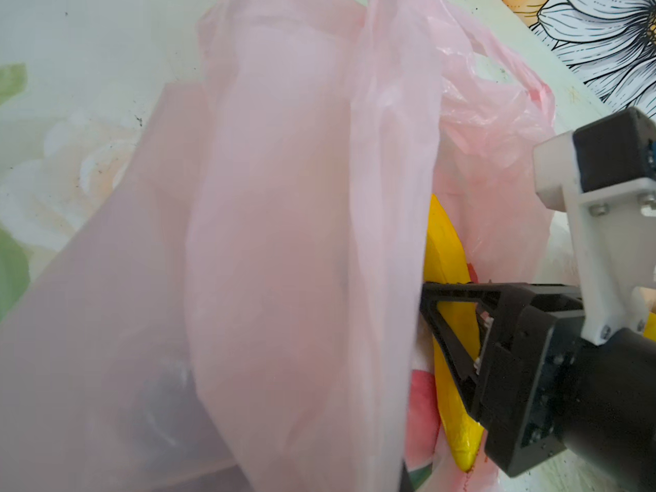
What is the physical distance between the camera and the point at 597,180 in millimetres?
128

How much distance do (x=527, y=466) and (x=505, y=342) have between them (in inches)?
1.83

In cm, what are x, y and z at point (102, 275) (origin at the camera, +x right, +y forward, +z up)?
(-10.0, 17.2, -1.2)

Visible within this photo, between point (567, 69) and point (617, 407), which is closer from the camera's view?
point (617, 407)

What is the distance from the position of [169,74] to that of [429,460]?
26.5 centimetres

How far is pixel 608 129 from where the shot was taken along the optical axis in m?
0.127

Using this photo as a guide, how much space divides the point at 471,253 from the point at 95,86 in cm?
25.3

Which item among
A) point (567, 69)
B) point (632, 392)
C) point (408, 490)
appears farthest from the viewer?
point (567, 69)

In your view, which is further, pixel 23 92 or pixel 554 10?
pixel 554 10

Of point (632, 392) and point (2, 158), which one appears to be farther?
point (2, 158)

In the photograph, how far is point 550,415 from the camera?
5.35 inches

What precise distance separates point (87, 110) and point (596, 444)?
0.276 m

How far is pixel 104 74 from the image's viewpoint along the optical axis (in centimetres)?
20.4

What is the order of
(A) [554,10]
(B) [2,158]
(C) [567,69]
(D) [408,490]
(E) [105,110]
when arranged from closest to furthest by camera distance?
1. (D) [408,490]
2. (B) [2,158]
3. (E) [105,110]
4. (A) [554,10]
5. (C) [567,69]

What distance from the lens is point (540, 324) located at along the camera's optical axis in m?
0.127

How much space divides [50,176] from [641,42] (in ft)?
2.111

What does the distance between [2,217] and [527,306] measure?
0.228 metres

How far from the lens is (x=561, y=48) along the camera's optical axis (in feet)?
1.496

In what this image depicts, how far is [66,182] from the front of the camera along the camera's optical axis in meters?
0.182

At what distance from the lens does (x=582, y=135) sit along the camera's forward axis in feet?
0.441

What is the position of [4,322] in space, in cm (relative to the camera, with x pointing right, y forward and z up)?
(-12.9, 15.9, -2.8)

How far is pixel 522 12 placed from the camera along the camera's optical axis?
441 mm

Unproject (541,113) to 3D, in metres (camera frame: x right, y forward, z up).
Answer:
(0.144, 0.213, 0.083)
